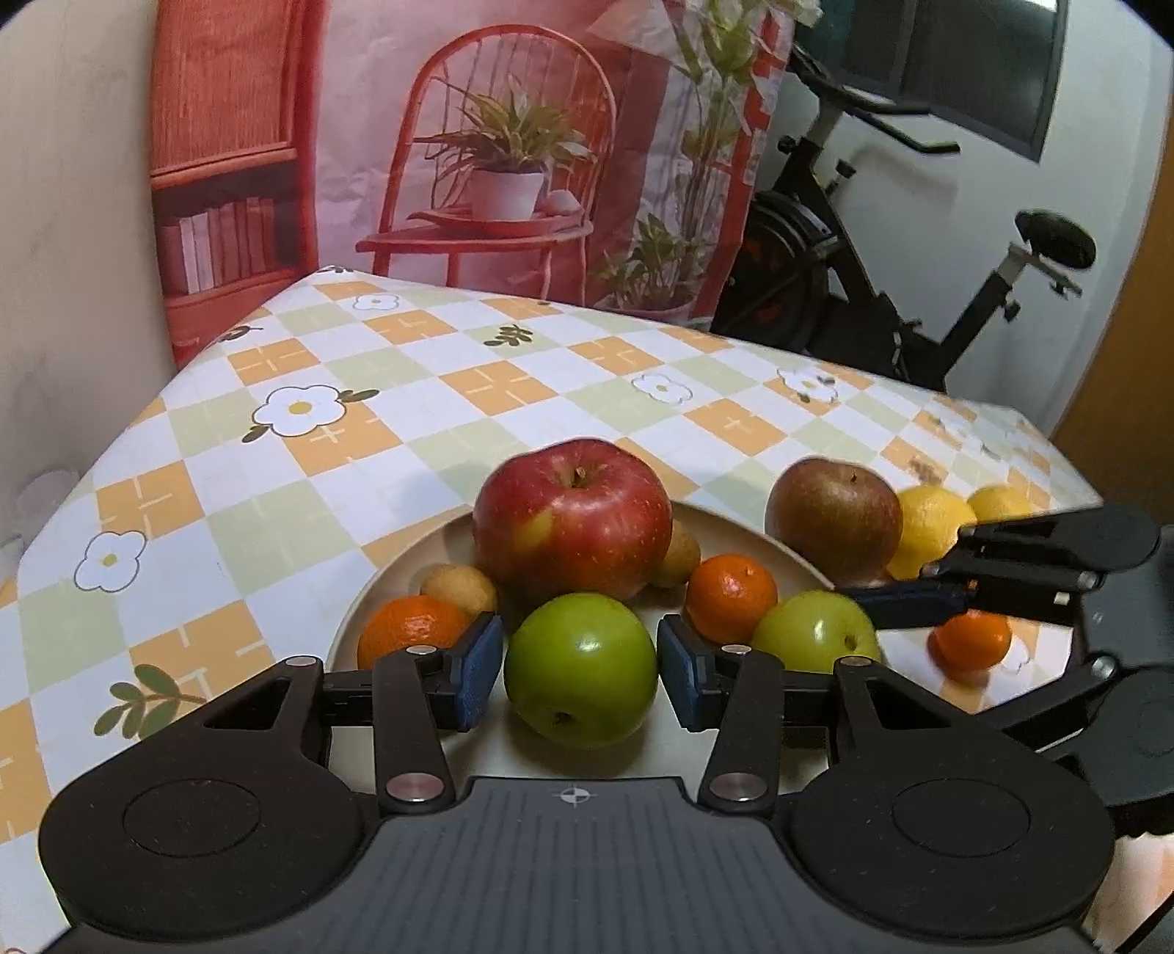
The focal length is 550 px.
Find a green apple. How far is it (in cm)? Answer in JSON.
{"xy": [580, 660], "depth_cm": 13.6}
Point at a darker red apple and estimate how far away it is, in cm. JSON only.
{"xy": [577, 514], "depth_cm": 16.7}
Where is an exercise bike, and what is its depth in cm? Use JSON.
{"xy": [776, 299], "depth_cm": 129.8}
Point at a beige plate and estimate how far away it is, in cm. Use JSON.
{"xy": [503, 746], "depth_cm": 15.7}
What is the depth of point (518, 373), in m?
0.35
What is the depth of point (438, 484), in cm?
25.5
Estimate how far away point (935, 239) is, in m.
1.13
